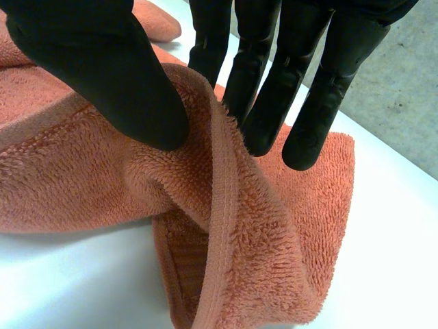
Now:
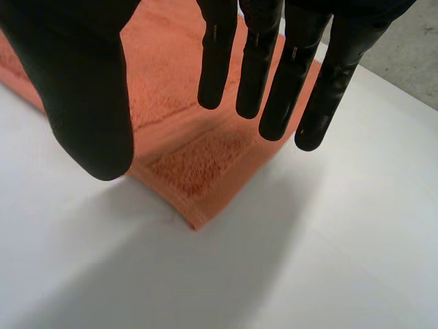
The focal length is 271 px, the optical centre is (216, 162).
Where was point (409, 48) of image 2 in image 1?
out of view
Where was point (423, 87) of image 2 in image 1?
out of view
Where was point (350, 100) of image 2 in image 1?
out of view
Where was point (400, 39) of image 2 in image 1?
out of view
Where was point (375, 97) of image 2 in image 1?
out of view
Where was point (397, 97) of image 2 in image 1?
out of view
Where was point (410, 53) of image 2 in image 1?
out of view
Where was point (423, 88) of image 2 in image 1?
out of view
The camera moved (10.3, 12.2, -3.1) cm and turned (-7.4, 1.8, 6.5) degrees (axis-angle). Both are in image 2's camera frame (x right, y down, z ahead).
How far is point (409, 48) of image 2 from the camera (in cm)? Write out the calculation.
Same point in image 1: out of view, so can't triangulate
Depth ≈ 52.5 cm
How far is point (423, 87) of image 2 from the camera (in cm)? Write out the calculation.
Same point in image 1: out of view, so can't triangulate
Depth ≈ 53.6 cm
